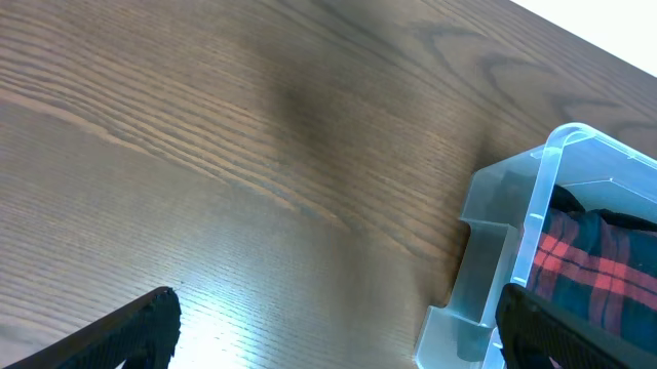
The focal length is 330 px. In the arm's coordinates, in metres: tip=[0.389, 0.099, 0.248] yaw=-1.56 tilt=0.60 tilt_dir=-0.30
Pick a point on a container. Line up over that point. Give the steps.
Container: pixel (582, 162)
Where the gripper would land: (277, 245)
Error right in the picture ≈ 0.270 m
Error up in the picture ≈ 0.082 m
Picture right, in the arm's axes = (cos(yaw), sin(yaw)) = (cos(-1.56), sin(-1.56)) = (0.011, -1.000)
Picture up, in the arm's axes = (-sin(yaw), cos(yaw)) = (1.000, 0.011)
Move = error right × picture right + error up × picture up = 0.270 × (0.011, -1.000) + 0.082 × (1.000, 0.011) = (0.085, -0.269) m
Goal = tip + move = (0.389, 0.099) + (0.085, -0.269) = (0.474, -0.170) m
Distance to move = √(0.085² + (-0.269)²) = 0.282 m
Lined up already (within 0.02 m)? 0.282 ≥ 0.02, so no
